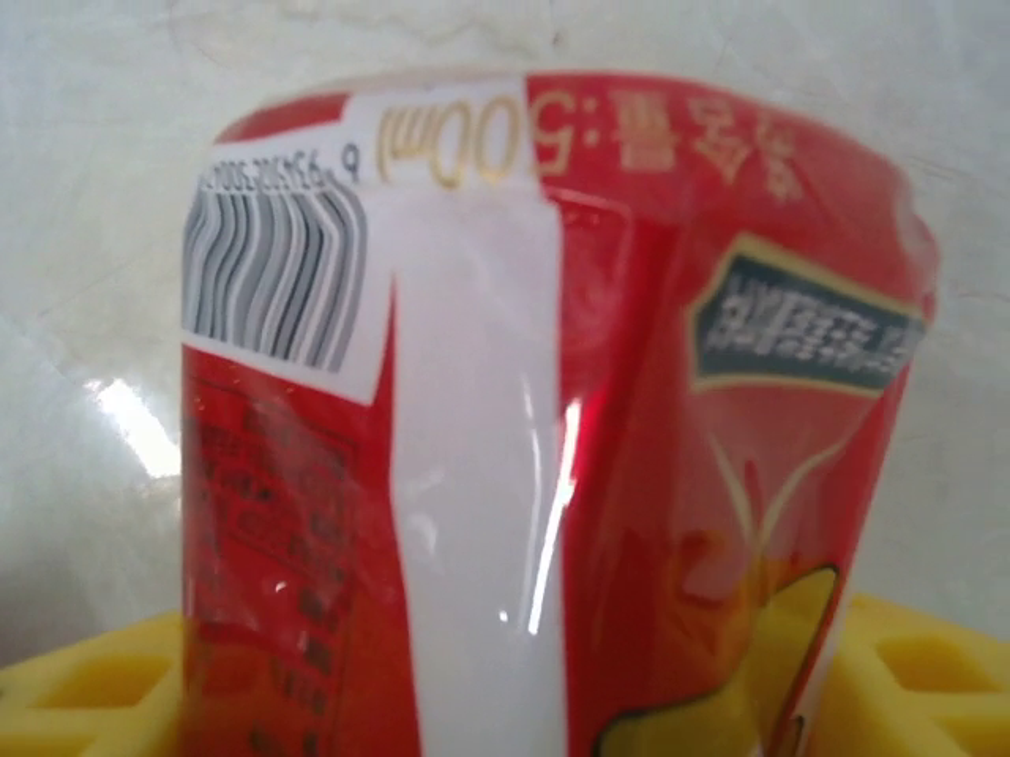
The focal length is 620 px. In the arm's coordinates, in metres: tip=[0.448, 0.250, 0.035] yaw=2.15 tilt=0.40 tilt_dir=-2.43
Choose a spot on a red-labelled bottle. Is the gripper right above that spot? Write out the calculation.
Red-labelled bottle: pixel (537, 409)
Going straight down, the gripper lands at: (513, 566)
Gap right in the picture ≈ 0.005 m
Gap up in the picture ≈ 0.036 m
Picture right, in the arm's axes = (cos(yaw), sin(yaw)) = (cos(2.15), sin(2.15)) = (-0.547, 0.837)
Picture up, in the arm's axes = (-sin(yaw), cos(yaw)) = (-0.837, -0.547)
Move = gap right * picture right + gap up * picture up = 0.005 * (-0.547, 0.837) + 0.036 * (-0.837, -0.547) = (-0.033, -0.016) m
New position = tip + move = (0.448, 0.250) + (-0.033, -0.016) = (0.415, 0.234) m
Distance to move = sqrt((-0.033)^2 + (-0.016)^2) = 0.037 m
Lined up (within 0.02 m)? 0.037 >= 0.02, so no
